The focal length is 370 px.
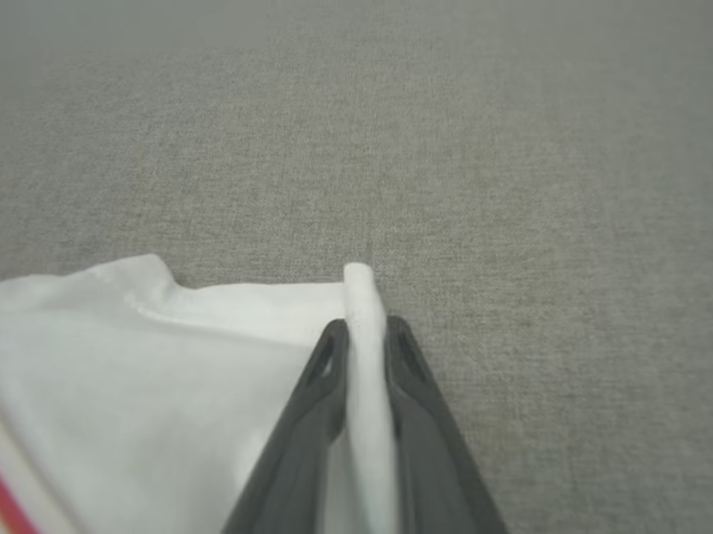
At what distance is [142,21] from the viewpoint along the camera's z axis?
0.820ft

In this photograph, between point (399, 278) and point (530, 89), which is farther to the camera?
point (530, 89)

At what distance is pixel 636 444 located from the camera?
0.077 metres

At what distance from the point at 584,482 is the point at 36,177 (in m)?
0.226

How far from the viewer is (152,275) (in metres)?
0.117

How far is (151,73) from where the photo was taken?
7.91 inches

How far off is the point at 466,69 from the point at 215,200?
0.116 m

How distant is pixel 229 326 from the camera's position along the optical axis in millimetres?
106

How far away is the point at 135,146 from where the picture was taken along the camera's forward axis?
16.1 centimetres

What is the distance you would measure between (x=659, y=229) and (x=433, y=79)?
102 mm

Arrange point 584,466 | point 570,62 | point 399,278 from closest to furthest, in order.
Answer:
point 584,466
point 399,278
point 570,62

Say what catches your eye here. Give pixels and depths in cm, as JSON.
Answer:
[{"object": "garment", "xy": [365, 327], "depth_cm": 9.4}]

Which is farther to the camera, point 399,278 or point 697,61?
point 697,61

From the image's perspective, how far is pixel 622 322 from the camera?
3.62 inches

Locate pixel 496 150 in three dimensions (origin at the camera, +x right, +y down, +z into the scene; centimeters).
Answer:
(4.8, -4.0, 12.9)

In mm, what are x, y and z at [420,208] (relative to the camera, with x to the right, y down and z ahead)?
(20, -19, 119)

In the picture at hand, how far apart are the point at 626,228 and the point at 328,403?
0.326 feet

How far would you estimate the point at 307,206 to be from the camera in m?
0.127
